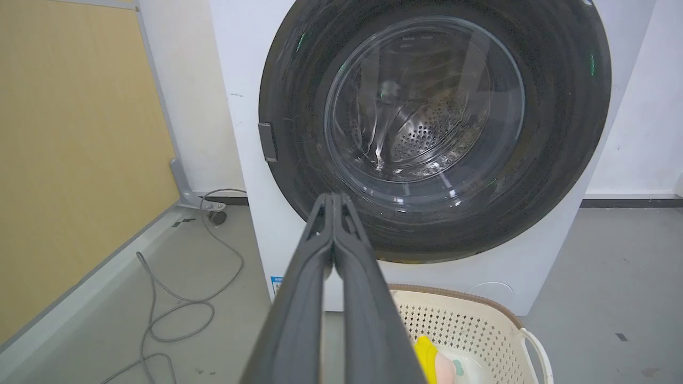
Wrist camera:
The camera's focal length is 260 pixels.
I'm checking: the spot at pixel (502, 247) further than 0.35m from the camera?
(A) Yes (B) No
A
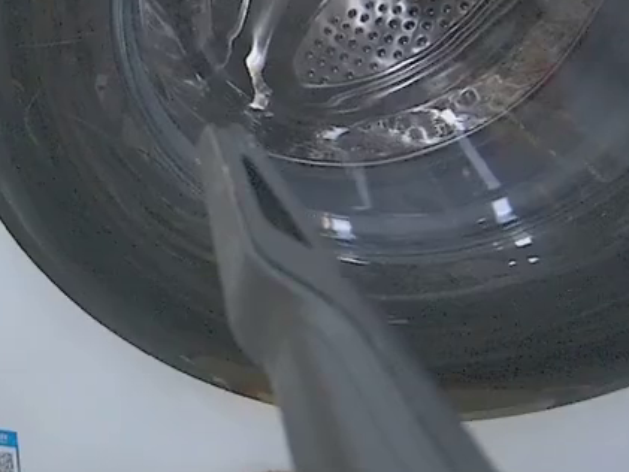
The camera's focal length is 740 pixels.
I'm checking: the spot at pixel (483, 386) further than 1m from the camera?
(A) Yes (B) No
B
